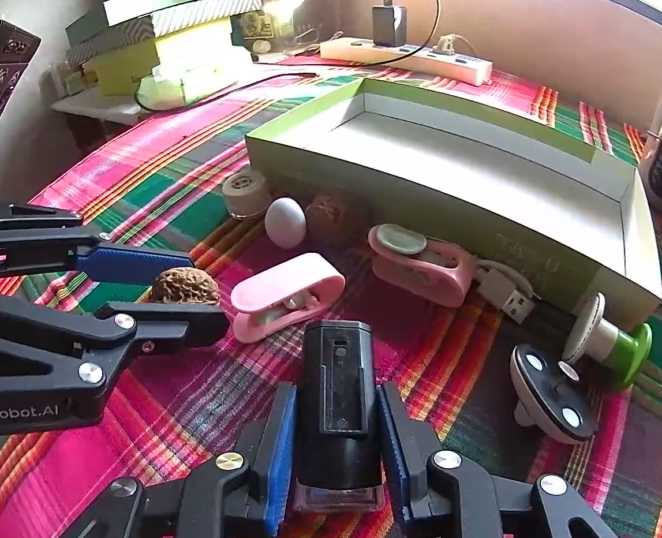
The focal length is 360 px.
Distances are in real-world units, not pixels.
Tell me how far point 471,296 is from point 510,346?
0.031m

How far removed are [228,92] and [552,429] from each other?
446 millimetres

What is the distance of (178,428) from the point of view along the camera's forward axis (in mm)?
119

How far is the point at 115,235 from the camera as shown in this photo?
0.690 feet

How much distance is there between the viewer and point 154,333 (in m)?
0.112

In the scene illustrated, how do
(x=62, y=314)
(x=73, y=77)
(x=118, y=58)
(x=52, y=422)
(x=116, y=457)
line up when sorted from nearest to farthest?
(x=52, y=422), (x=62, y=314), (x=116, y=457), (x=118, y=58), (x=73, y=77)

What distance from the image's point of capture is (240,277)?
17.2 cm

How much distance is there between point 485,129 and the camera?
0.249 m

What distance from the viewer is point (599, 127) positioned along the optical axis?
1.098ft

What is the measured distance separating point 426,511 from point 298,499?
1.94 inches

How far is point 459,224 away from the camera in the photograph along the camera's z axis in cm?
15.6

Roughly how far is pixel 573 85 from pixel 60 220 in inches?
26.67

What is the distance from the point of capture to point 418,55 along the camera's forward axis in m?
0.412

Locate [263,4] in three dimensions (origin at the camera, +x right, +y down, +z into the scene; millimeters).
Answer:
(-121, -486, 508)

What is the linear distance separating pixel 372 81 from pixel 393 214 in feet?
0.568

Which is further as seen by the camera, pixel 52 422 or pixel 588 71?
pixel 588 71

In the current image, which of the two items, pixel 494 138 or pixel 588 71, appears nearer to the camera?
pixel 494 138

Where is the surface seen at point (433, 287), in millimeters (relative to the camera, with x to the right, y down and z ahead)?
(44, 8, 148)

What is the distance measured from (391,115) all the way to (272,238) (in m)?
0.185

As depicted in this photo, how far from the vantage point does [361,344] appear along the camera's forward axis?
4.65 inches

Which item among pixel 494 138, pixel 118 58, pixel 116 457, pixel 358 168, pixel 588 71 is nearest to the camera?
pixel 116 457

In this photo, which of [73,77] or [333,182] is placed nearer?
[333,182]

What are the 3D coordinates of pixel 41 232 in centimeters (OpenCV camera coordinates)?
(-12.5, -1.9, 11.6)
